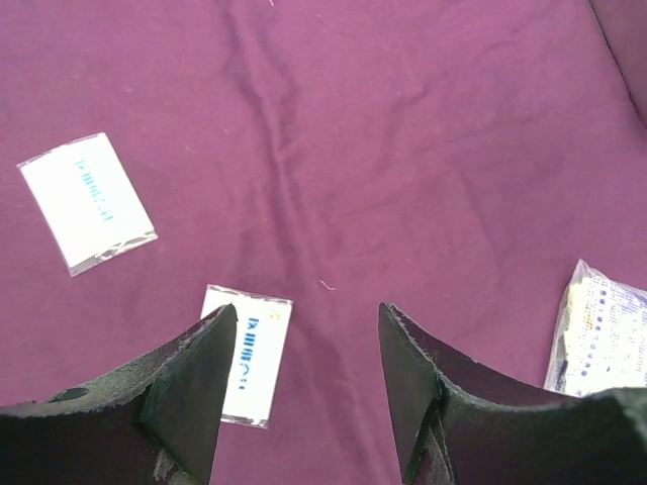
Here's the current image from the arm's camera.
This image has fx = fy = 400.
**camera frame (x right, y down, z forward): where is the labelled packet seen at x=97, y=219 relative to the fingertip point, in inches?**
(-4.8, -1.5, 2.8)

